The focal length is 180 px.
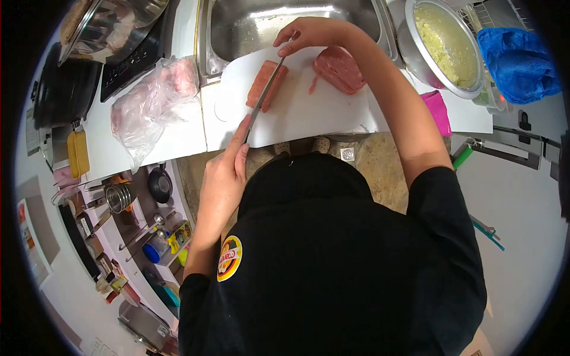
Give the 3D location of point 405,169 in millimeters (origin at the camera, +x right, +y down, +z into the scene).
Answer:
(170, -8, 237)

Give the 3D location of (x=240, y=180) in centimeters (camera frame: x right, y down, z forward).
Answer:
(-7.5, 0.8, 25.6)

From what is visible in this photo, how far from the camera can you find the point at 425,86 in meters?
0.303

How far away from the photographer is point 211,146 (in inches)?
14.34

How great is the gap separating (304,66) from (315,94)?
0.202ft

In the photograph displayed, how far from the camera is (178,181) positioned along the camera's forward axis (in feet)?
4.096

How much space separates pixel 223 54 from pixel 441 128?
59.5cm

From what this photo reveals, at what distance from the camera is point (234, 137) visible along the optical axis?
25.3 centimetres

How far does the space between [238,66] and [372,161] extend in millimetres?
1161

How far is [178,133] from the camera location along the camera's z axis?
357mm

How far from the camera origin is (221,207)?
0.243 m

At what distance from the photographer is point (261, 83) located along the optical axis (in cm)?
27.9

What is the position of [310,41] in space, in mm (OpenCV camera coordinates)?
(25, -195, 215)

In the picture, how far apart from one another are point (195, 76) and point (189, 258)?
357mm

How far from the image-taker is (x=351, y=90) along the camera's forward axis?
0.292 meters

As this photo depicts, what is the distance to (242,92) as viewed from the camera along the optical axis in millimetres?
330

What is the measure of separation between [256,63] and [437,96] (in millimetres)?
417
